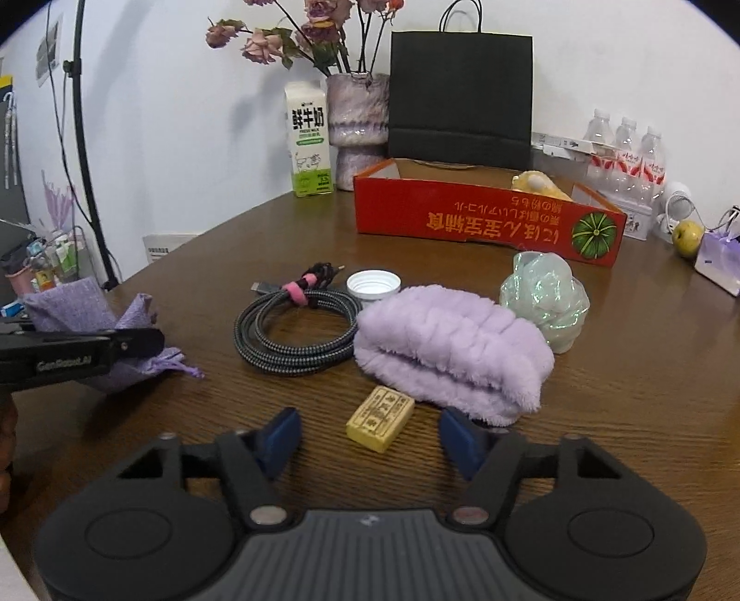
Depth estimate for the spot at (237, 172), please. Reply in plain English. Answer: Around 821 millimeters.
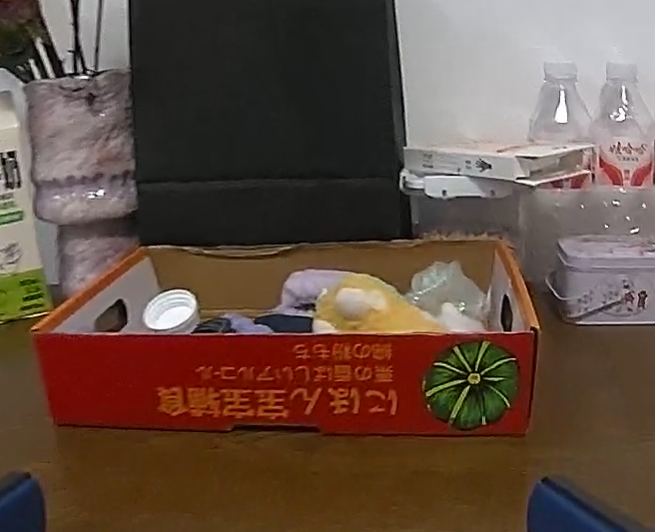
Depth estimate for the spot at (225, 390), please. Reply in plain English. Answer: Around 469 millimeters.
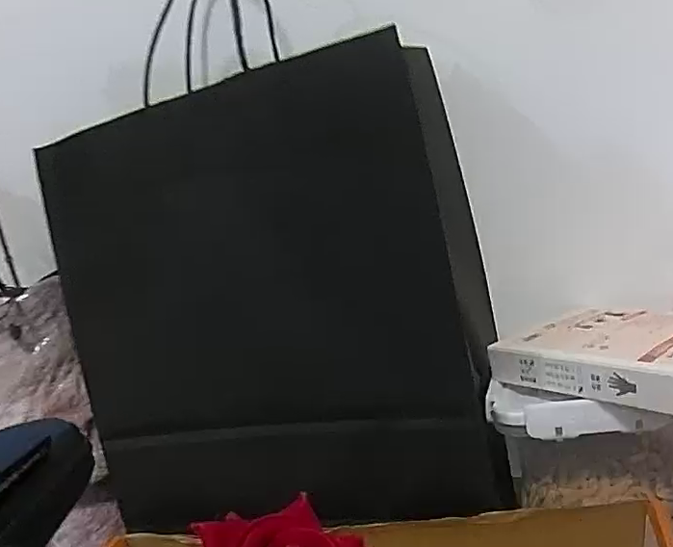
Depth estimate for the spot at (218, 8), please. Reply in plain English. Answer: Around 494 millimeters.
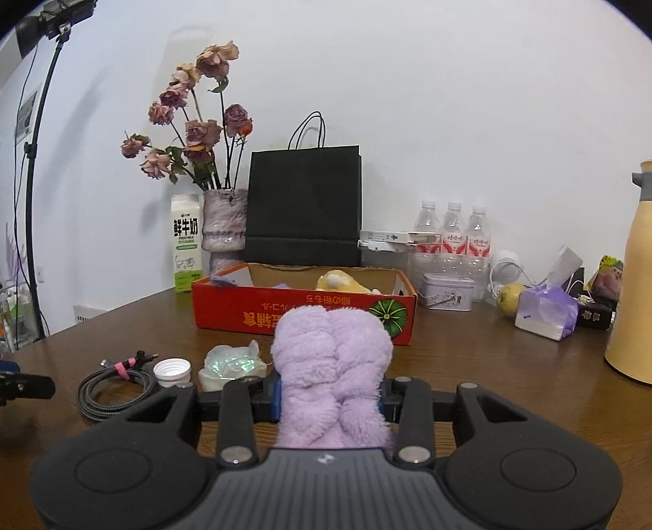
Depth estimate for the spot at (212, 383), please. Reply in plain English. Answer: Around 226 millimeters.
